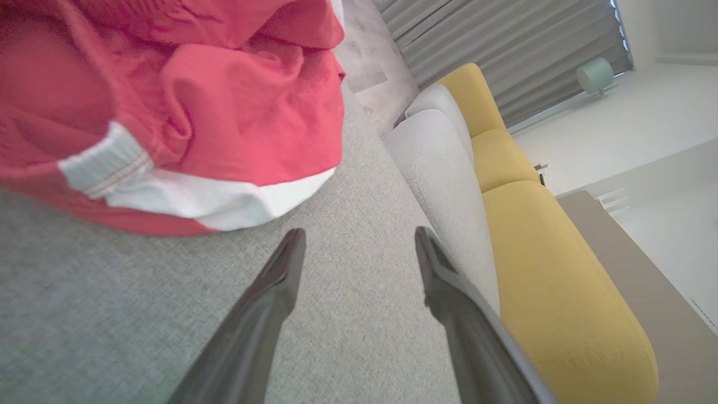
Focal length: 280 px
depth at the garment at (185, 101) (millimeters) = 99
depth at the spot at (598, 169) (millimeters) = 1717
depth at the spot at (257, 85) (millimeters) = 130
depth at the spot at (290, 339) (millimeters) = 144
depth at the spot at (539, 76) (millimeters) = 3009
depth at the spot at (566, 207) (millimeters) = 1626
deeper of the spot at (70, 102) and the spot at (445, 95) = spot at (445, 95)
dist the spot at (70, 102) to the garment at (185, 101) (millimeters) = 41
